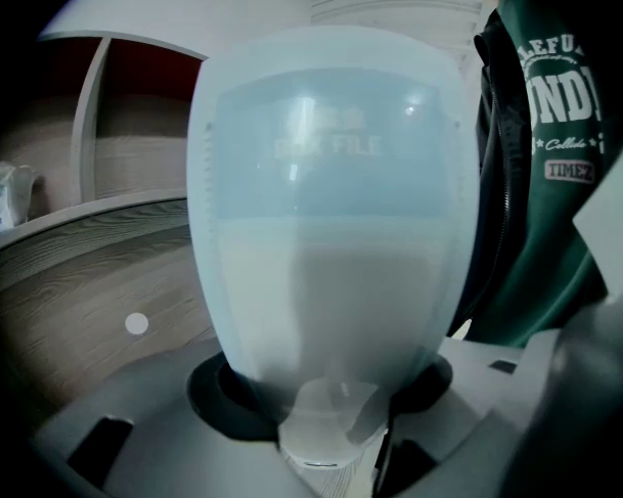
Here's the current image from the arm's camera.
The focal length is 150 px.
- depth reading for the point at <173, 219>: 0.245m
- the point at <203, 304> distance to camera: 0.337m
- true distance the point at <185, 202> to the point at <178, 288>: 0.188m
